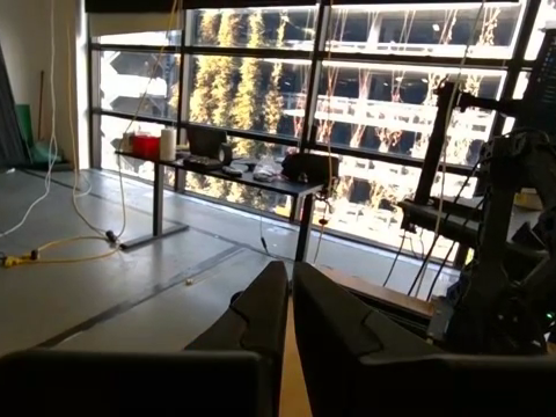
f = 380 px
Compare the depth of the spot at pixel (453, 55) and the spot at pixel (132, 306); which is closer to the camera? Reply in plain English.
Between the spot at pixel (453, 55) and the spot at pixel (132, 306), the one that comes first in depth is the spot at pixel (132, 306).
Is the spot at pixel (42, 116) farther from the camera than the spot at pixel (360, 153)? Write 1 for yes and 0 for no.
1
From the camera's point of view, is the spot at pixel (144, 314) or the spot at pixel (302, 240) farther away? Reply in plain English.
Of the spot at pixel (302, 240) and the spot at pixel (144, 314), the more distant from the viewpoint is the spot at pixel (302, 240).
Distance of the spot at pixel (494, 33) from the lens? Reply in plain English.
The z-distance from the camera to the spot at pixel (494, 33) is 267 cm.
